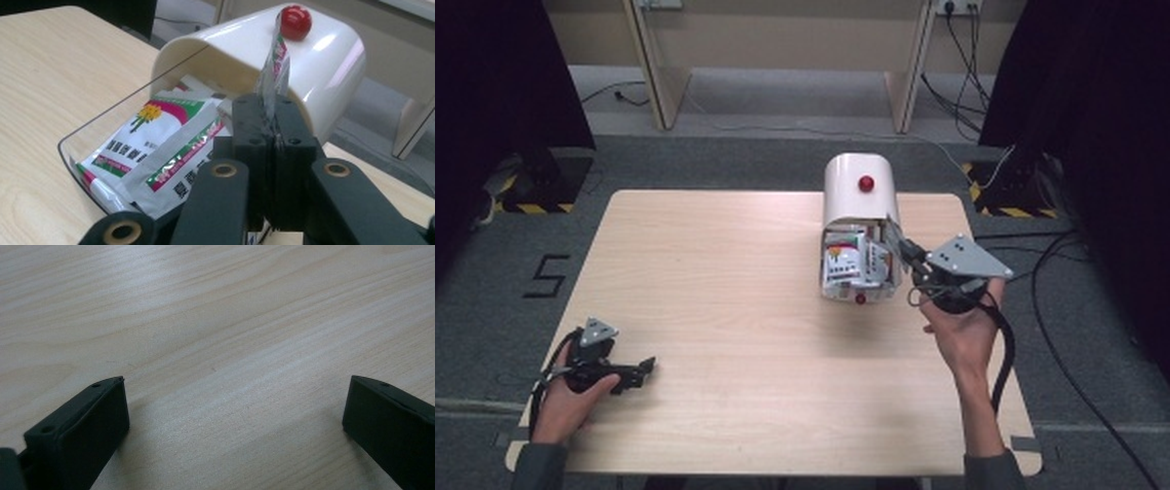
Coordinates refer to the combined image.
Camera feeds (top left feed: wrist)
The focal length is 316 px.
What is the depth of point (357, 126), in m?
1.725
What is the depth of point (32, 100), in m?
0.410
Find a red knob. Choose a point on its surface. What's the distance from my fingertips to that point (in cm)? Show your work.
Where the fingertips would meet: at (256, 115), depth ≈ 11.2 cm
Red knob: at (295, 20), depth ≈ 21.8 cm
Ahead = object depth − fingertip depth = 21.8 − 11.2 = 10.6 cm
Right of the fingertips ≈ 3.5 cm
Down from the fingertips ≈ -5.9 cm
Straight-line distance = √(ahead² + right² + down²) = √(10.6² + 3.5² + (-5.9)²) = 12.6 cm
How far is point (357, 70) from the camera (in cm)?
26.8
